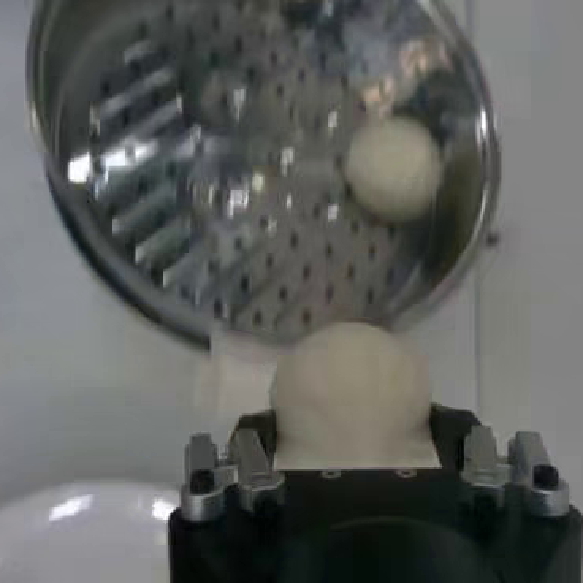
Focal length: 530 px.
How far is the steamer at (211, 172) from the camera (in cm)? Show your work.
Real size ≈ 27.5 cm
Endpoints: (48, 172), (498, 172)
Apparent size = 498 - 48 = 450 px
Distance from the camera = focal length * real size / apparent size = 530 * 27.5 / 450 = 32.4 cm
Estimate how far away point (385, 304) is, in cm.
38.1
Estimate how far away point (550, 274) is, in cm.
60.4
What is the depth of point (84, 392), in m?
0.44
